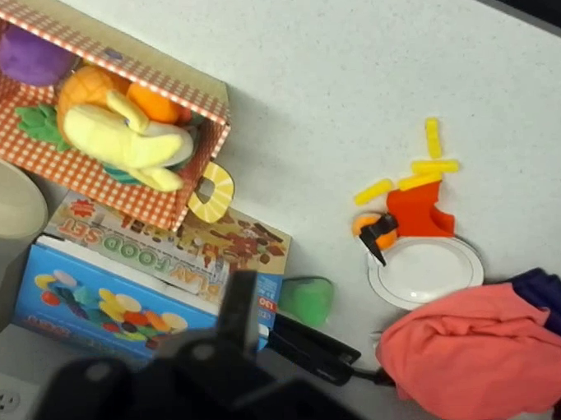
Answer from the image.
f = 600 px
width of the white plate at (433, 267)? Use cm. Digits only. 14.7
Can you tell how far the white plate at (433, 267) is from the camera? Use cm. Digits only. 81.1
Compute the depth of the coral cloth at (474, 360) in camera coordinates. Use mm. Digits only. 870
